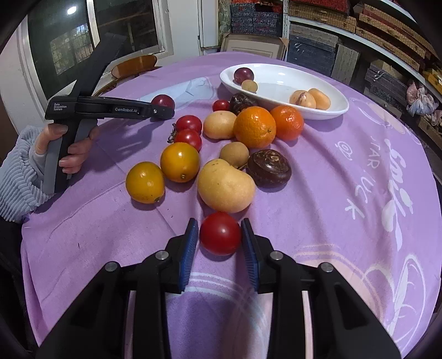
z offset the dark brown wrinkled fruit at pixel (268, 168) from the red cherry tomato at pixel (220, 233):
0.04 m
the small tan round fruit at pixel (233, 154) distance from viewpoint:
0.17 m
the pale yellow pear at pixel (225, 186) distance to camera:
0.12 m
